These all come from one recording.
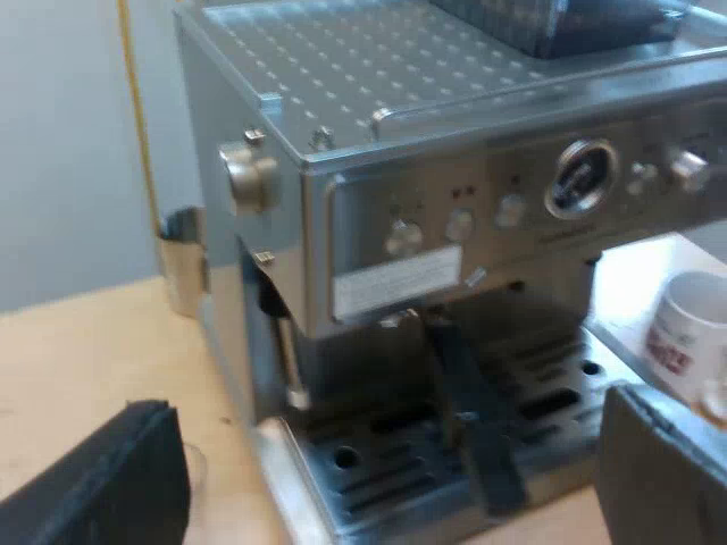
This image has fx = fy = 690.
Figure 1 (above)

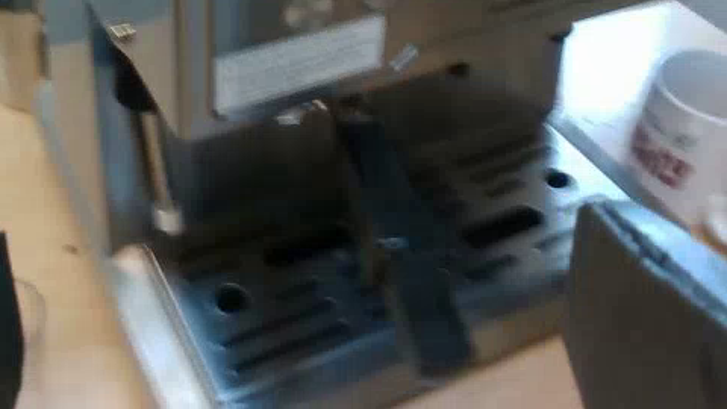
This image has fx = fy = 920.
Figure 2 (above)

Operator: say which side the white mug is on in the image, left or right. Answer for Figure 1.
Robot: Right.
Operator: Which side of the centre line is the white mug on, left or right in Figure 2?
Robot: Right.
